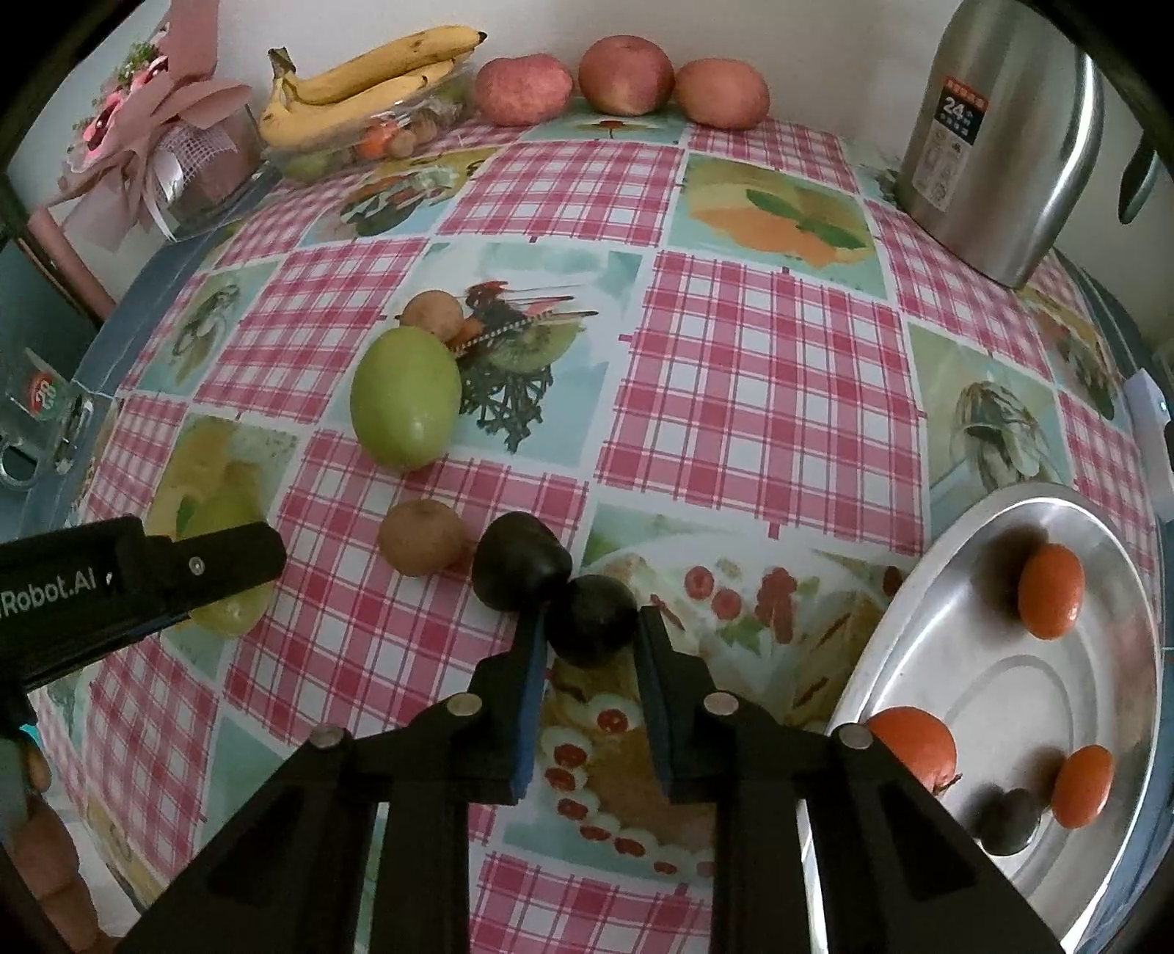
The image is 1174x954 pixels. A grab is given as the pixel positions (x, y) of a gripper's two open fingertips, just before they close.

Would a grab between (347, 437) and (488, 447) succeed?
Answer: Yes

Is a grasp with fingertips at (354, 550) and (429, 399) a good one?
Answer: No

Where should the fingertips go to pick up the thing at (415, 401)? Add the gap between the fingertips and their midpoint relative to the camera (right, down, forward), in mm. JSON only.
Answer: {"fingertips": [[341, 407], [521, 417]], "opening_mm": 77, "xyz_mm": [-59, -34, 152]}

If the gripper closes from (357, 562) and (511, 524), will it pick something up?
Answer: Yes

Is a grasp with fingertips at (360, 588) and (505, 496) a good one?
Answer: Yes

